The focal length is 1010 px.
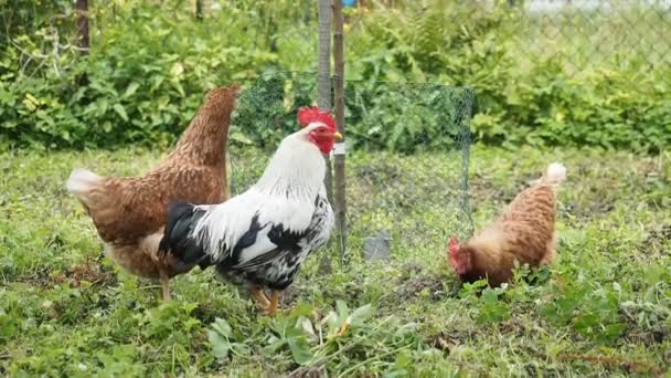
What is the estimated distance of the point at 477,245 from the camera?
532 cm

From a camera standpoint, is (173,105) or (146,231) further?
(173,105)

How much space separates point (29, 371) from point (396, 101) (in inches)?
138

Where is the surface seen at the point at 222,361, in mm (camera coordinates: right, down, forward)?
(-462, 705, 4125)

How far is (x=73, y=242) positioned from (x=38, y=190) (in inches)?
72.3

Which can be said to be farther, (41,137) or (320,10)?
(41,137)

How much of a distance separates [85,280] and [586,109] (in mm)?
5488

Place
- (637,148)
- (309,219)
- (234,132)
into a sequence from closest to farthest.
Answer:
(309,219) < (234,132) < (637,148)

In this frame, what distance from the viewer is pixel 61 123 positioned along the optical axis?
912 cm

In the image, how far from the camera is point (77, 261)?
571cm

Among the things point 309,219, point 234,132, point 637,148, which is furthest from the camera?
point 637,148

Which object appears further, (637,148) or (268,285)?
(637,148)

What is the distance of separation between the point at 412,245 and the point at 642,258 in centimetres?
133

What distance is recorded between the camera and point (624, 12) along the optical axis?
10641mm

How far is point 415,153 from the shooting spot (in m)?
6.79

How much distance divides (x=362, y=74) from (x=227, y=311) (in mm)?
5107

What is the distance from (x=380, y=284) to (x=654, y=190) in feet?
10.8

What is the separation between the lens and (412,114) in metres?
6.45

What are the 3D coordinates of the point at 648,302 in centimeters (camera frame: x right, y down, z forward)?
(140, 51, 452)

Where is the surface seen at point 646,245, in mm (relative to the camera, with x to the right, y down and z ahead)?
(1884, 345, 6129)

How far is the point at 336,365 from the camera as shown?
3.99 m

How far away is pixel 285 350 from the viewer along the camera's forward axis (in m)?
4.11

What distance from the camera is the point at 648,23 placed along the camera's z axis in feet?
34.6
